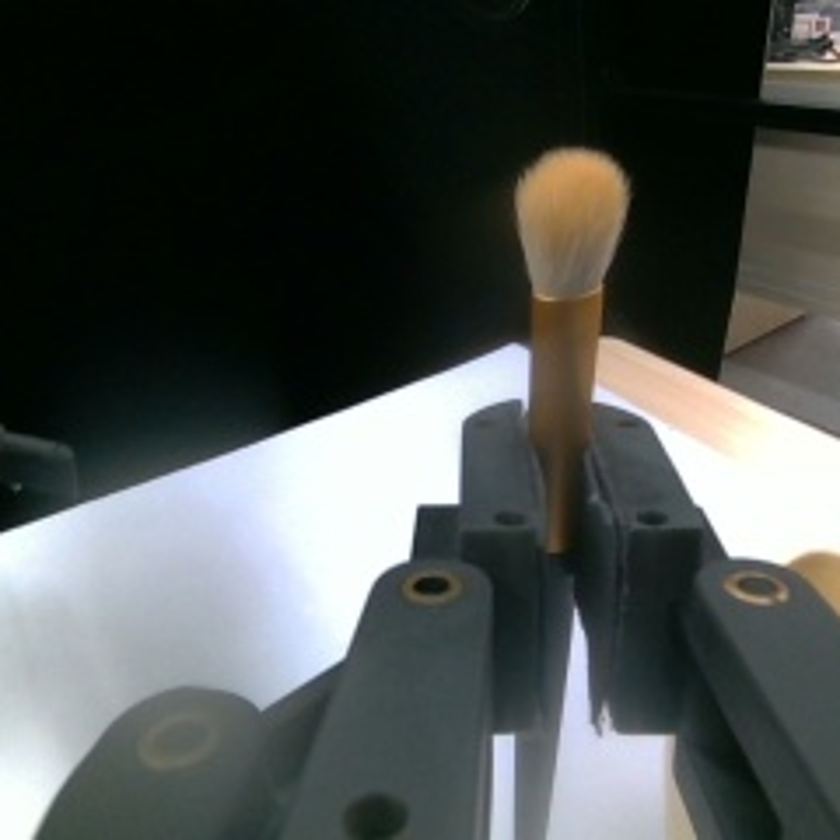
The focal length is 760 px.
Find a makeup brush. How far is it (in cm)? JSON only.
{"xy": [572, 187], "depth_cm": 8.1}
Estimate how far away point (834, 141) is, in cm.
141.9
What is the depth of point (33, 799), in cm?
32.8
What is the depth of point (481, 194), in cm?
139.6
